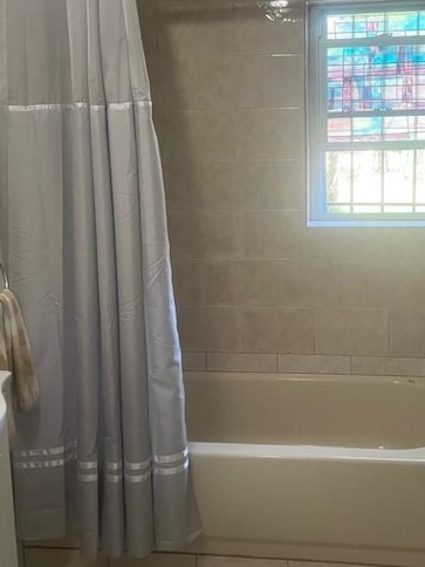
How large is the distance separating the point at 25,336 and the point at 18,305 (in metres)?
0.10

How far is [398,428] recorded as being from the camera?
2914mm

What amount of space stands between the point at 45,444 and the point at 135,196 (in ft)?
2.84

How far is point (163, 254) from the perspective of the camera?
225 cm

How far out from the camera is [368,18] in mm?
2758

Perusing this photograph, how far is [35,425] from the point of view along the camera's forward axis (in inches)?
94.7

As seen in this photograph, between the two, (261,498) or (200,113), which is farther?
(200,113)

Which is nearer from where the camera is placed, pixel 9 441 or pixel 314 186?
pixel 9 441

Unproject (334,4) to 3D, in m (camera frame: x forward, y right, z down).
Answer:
(2.73, 0.48, -1.10)

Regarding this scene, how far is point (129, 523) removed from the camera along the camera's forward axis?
240cm

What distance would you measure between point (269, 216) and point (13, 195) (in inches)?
42.4

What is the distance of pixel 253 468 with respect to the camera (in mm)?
2375

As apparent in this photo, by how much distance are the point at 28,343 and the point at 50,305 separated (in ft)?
0.46

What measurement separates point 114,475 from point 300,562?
2.25ft

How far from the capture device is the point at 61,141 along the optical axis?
90.2 inches

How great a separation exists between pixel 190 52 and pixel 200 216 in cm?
67

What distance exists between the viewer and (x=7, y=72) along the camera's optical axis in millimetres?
2231

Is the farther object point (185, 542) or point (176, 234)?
point (176, 234)

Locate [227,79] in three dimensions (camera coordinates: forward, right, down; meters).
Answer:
(2.84, 0.06, -0.82)

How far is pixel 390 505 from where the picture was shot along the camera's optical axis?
7.58 feet

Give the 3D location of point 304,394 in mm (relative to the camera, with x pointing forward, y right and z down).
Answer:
(3020, 388, 459)
